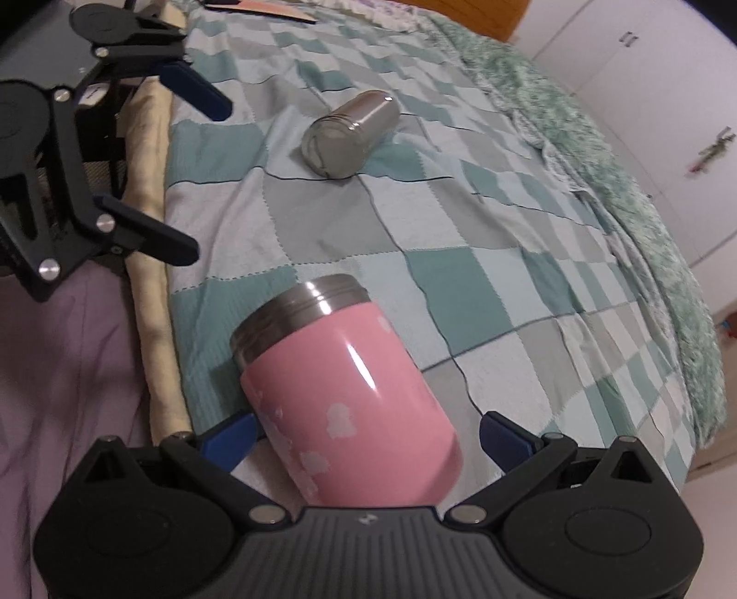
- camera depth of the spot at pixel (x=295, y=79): 35.8 cm
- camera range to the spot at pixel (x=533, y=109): 83.6 cm
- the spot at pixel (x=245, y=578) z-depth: 4.0 cm
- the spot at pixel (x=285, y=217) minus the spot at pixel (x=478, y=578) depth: 21.2 cm
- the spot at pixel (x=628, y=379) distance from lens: 43.0 cm
